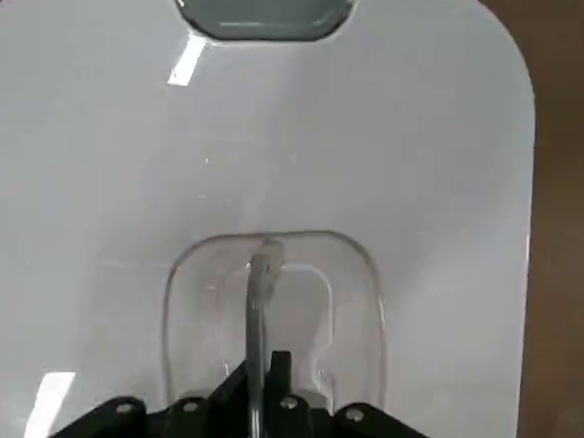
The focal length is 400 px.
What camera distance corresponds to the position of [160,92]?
15.5cm

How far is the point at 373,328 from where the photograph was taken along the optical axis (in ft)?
0.542

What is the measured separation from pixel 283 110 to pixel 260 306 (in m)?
0.077

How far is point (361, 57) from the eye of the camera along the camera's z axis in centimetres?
15.6

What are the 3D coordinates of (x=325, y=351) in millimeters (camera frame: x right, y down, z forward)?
(14, 57, 166)

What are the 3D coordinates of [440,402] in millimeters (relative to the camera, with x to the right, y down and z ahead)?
(64, 79, 167)

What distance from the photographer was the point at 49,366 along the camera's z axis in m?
0.159

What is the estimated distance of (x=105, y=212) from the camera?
6.26 inches

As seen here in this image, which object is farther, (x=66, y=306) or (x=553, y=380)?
(x=553, y=380)

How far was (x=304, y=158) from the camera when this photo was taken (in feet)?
0.522

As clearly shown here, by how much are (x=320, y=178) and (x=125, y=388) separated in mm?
121

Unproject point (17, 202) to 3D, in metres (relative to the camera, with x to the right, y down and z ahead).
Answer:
(-0.108, -0.007, 0.154)

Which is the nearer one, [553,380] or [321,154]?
[321,154]

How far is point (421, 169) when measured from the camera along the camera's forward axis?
0.524 feet

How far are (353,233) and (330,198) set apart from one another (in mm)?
17

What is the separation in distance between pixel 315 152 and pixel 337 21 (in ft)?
0.166

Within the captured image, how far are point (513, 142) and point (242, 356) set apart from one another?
5.63 inches

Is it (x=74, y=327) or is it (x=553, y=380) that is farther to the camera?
(x=553, y=380)

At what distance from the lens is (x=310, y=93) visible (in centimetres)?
15.7

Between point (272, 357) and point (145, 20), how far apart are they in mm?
137

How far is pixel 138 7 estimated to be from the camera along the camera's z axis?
0.152 metres
